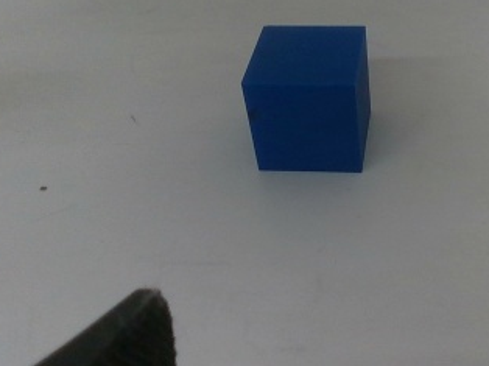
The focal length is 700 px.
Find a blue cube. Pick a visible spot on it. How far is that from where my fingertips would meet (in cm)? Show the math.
Where the fingertips would meet: pixel (383, 343), depth ≈ 11.9 cm
Blue cube: pixel (306, 98), depth ≈ 31.1 cm
Ahead = object depth - fingertip depth = 31.1 - 11.9 = 19.2 cm
Right of the fingertips ≈ -2.2 cm
Down from the fingertips ≈ -5.6 cm
Total distance = √(ahead² + right² + down²) = √(19.2² + (-2.2)² + (-5.6)²) = 20.1 cm
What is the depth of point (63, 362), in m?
0.090
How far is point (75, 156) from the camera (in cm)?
36.0
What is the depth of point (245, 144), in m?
0.358
